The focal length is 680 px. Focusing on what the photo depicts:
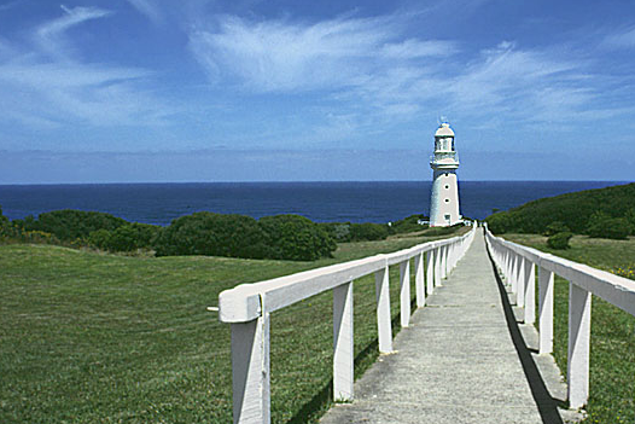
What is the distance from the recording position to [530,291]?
28.6 feet

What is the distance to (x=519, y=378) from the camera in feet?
18.9

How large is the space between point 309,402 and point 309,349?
9.02ft

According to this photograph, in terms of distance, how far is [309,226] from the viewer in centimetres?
3356

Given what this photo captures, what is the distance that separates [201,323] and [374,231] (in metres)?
50.7

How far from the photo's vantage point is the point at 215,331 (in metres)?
11.1

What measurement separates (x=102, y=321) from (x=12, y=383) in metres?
4.98

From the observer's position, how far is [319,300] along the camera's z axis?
1468 centimetres

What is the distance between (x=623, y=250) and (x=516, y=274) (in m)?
23.2

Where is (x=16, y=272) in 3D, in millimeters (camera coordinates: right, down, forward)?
(-7213, 1481, 16941)

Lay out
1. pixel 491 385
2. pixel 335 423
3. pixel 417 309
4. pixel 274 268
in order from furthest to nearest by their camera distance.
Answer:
pixel 274 268 → pixel 417 309 → pixel 491 385 → pixel 335 423

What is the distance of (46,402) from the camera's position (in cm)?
598

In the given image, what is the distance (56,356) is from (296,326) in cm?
370

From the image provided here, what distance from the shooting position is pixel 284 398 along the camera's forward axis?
5.39 metres

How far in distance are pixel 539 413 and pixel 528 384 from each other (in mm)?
816

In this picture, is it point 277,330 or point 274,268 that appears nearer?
point 277,330

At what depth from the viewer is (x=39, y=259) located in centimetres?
1923

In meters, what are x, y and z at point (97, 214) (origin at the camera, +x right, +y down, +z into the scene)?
(-17.07, 0.27, 54.55)

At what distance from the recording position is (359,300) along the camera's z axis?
14077 millimetres

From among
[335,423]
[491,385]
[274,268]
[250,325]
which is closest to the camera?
[250,325]

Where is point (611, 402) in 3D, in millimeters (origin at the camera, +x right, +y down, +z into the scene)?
(2246, 1458, 4921)

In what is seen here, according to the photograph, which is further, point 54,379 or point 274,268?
point 274,268

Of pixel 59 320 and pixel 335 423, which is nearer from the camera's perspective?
pixel 335 423
